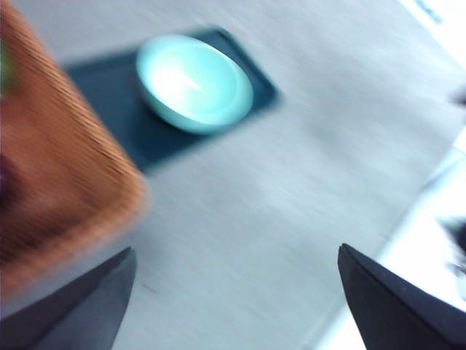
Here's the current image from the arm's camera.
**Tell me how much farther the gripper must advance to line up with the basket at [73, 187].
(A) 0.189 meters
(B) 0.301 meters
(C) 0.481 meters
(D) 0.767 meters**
A

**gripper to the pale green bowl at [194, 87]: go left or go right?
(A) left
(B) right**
A

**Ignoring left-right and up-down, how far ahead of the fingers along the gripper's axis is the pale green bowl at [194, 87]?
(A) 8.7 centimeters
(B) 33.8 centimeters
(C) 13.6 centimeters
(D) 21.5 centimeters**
B

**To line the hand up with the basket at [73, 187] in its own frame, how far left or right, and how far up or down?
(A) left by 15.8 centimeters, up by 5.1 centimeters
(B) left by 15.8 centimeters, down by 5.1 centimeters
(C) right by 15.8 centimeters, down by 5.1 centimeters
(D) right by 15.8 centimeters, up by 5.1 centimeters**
B

